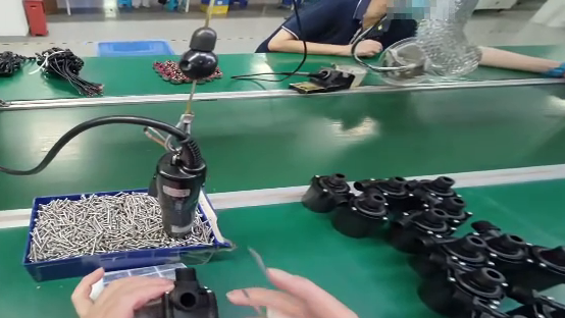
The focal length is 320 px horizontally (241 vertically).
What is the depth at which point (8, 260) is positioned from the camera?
323 mm

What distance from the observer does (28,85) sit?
2.609 feet

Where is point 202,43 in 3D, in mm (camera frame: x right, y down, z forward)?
(-39, -81, 165)

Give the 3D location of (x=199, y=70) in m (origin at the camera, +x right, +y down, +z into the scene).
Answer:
(-0.042, -0.064, 0.172)

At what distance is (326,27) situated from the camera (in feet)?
4.420

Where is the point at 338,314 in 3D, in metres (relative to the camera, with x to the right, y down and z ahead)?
(0.028, 0.126, 0.242)

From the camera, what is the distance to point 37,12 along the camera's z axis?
2867 mm

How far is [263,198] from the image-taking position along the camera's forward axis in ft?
1.863

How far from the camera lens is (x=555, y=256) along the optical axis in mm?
543

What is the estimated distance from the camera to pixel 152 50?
57.64 inches

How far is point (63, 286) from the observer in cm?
33.3

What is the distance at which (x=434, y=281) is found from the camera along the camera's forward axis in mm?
495
